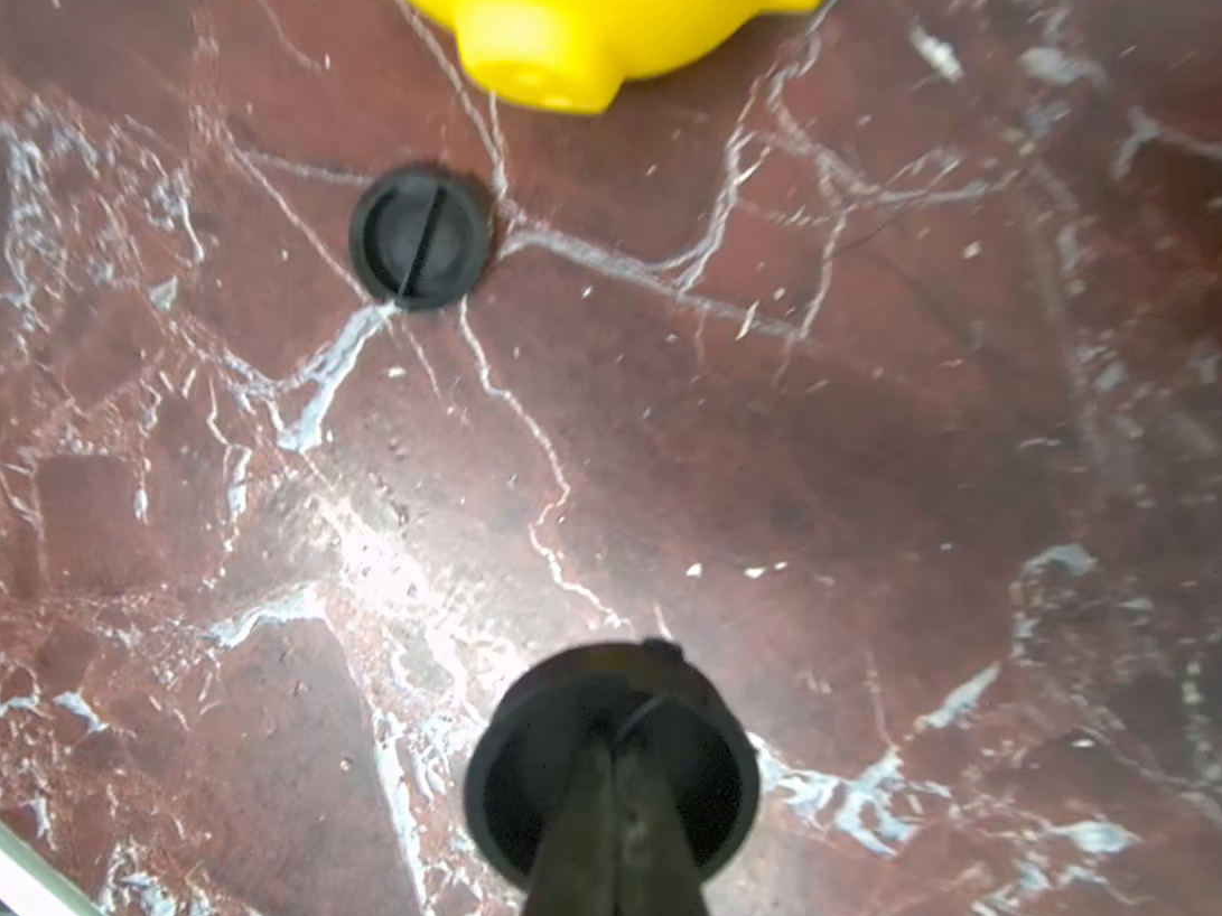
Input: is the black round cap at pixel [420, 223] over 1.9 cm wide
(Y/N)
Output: Y
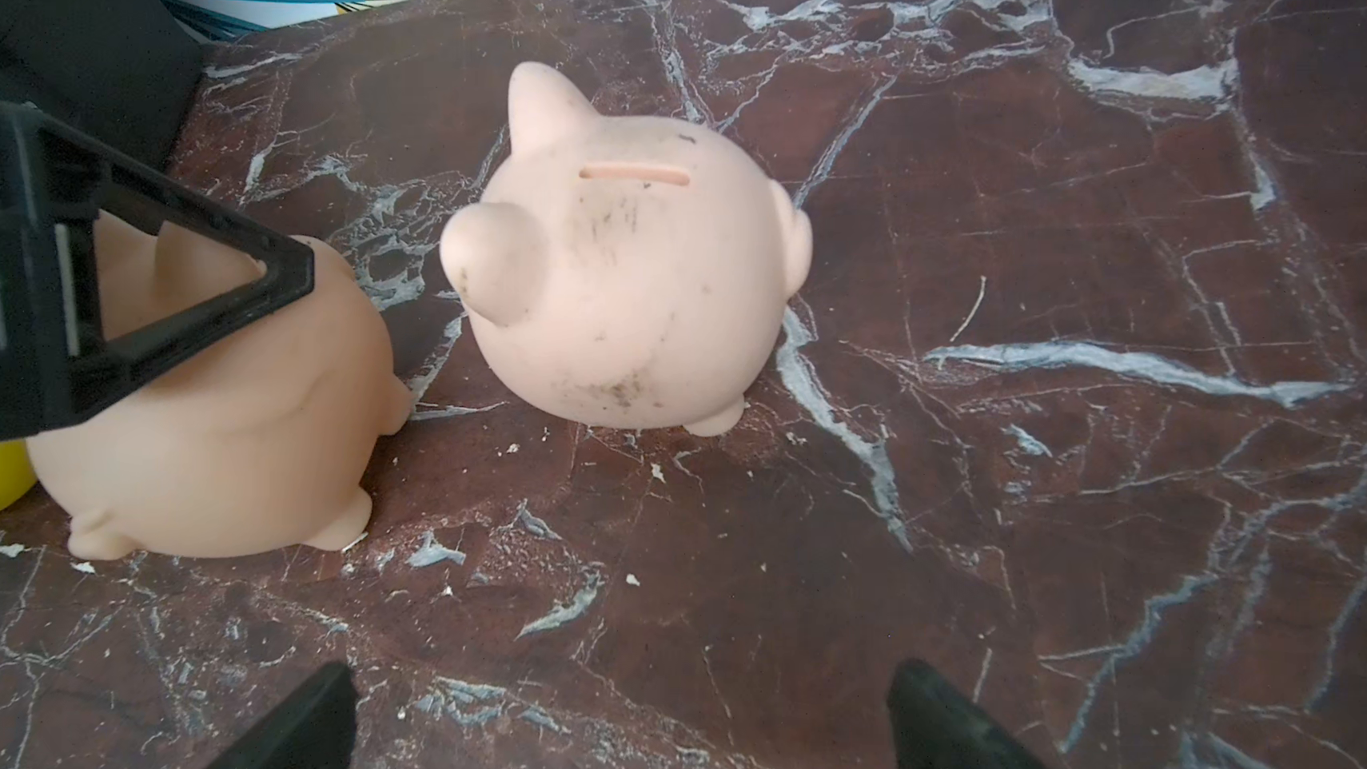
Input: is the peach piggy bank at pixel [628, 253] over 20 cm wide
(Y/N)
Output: N
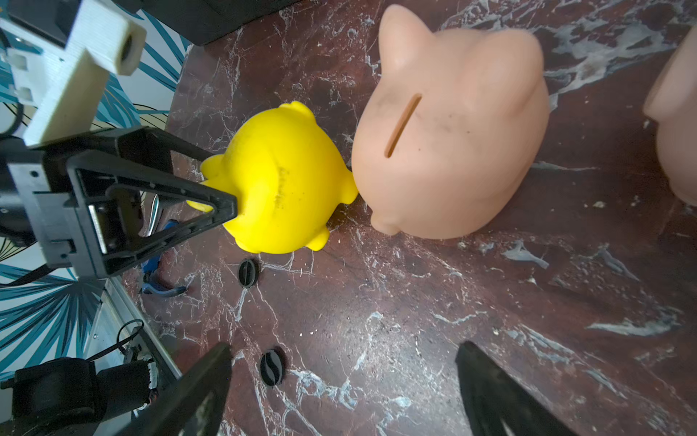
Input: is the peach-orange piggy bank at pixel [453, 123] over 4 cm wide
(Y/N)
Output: Y
